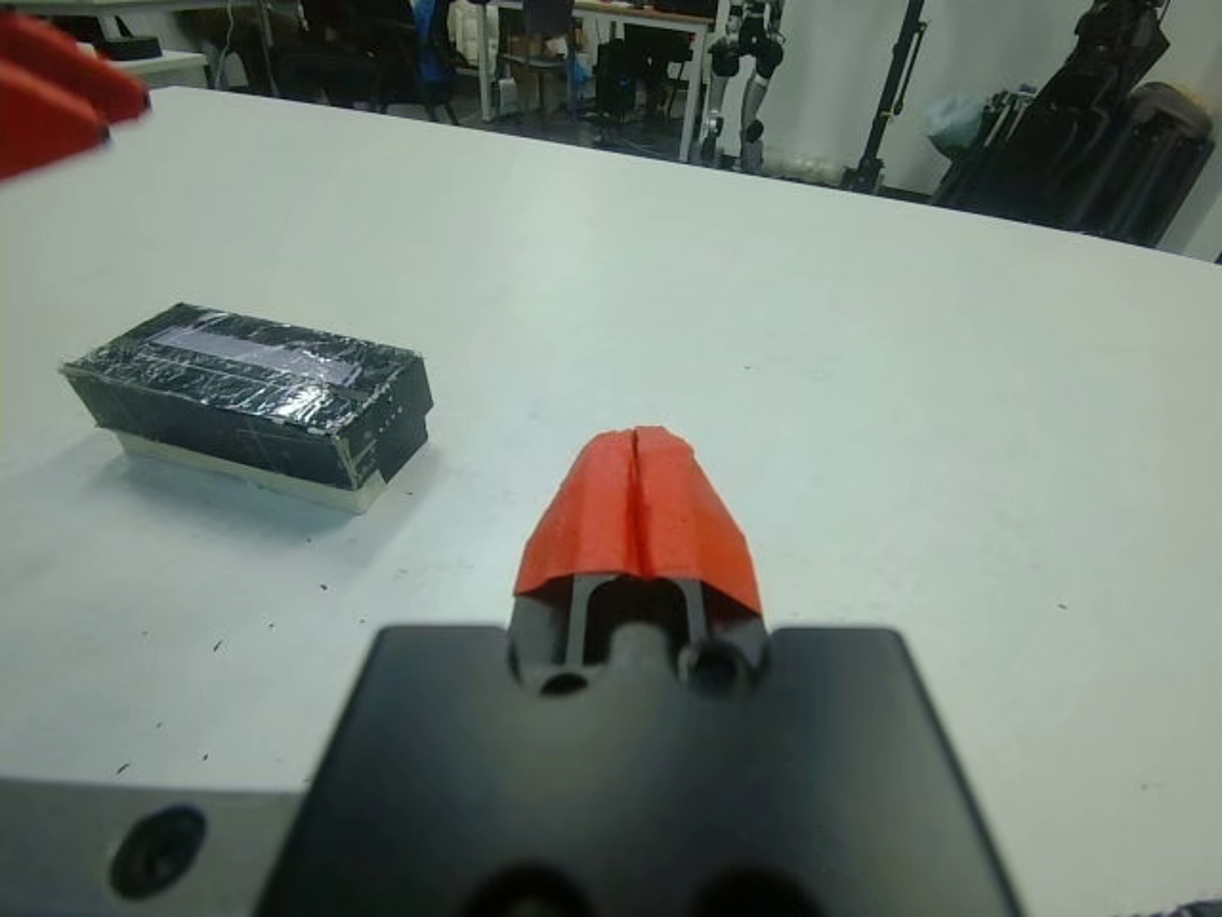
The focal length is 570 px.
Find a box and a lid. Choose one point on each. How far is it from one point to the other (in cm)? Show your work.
Box: pixel (251, 472), depth ≈ 20.2 cm
Lid: pixel (245, 375), depth ≈ 19.4 cm
Difference in the image plane ≈ 3.3 cm
Depth difference = 20.2 - 19.4 = 0.8 cm
Total distance = √(difference in the image plane² + depth difference²) = √(3.3² + 0.8²) = 3.4 cm
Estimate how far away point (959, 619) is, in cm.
19.0
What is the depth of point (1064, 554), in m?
0.218
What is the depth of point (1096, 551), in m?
0.221
